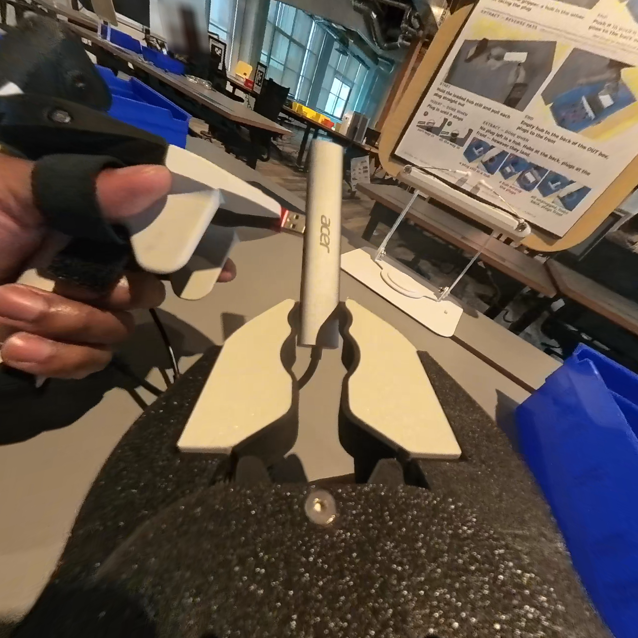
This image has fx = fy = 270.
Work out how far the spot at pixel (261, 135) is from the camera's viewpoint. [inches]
97.8 in
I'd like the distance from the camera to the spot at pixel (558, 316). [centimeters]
182.1 cm
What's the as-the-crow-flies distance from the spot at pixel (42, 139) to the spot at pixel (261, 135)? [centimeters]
291.6 cm
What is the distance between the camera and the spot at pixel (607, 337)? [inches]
51.2 in
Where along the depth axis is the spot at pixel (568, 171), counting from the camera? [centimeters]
36.2 cm
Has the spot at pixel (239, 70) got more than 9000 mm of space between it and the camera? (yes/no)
No
